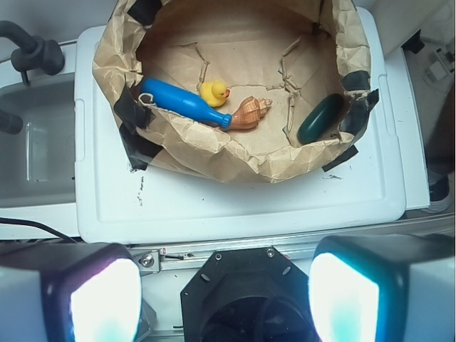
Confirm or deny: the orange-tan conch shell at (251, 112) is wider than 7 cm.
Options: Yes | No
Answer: No
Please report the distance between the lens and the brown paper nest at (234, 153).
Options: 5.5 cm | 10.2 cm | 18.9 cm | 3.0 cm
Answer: 18.9 cm
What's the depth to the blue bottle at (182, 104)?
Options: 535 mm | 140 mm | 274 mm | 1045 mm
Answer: 274 mm
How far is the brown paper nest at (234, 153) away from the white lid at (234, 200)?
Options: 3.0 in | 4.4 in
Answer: 4.4 in
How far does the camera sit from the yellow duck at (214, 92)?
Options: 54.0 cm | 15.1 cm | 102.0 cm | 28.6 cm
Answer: 28.6 cm
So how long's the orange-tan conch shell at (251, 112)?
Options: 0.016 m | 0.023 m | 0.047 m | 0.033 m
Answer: 0.047 m
